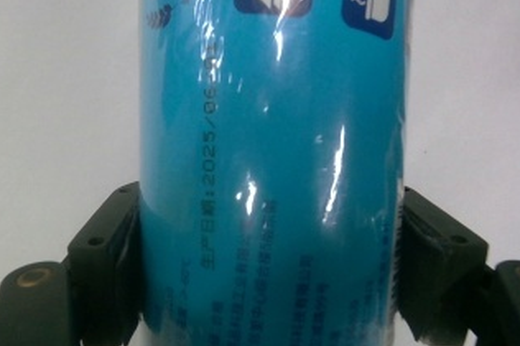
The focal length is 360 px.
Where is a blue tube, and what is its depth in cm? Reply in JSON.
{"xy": [272, 60], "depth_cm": 5.9}
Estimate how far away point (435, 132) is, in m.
0.221
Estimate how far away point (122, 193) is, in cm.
9.2
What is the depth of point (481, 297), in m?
0.067
